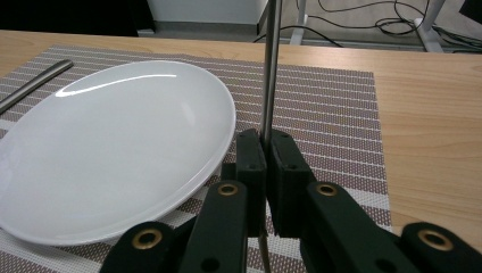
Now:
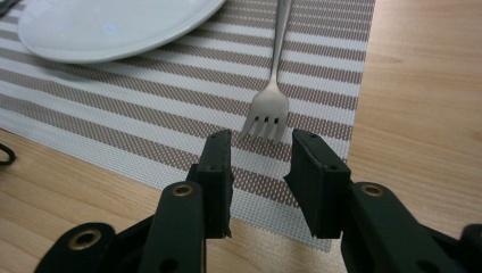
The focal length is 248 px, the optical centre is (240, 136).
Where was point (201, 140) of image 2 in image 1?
out of view
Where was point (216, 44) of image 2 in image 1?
hidden
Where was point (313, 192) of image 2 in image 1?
on the gripper
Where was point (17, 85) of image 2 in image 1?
out of view
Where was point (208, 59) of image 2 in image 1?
hidden
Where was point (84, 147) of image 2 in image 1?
out of view
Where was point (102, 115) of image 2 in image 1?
out of view
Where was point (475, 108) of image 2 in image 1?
out of view
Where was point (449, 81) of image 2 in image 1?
out of view
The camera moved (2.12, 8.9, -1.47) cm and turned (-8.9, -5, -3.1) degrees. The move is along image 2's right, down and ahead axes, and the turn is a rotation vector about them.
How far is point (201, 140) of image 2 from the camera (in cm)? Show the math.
Match in image 1: out of view, so can't triangulate
Estimated depth ≈ 14.8 cm
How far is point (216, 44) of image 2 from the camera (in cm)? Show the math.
Match in image 1: hidden, so can't triangulate
Estimated depth ≈ 19.7 cm
